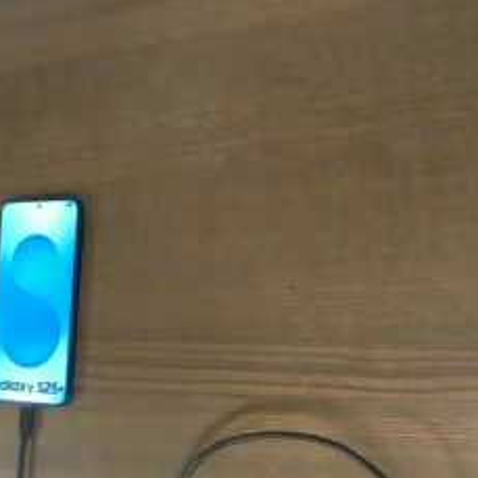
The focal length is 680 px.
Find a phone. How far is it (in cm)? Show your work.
Pixel: (32, 330)
Edges: (28, 404), (40, 202)
Apparent size = sqrt((40 - 28)**2 + (404 - 202)**2) = 202 px
Real size ~ 15.5 cm
Depth = focal length * real size / apparent size = 680 * 15.5 / 202 = 52.2 cm
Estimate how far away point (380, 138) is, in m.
0.466
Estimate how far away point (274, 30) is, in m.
0.505
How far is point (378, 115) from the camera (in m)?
0.470
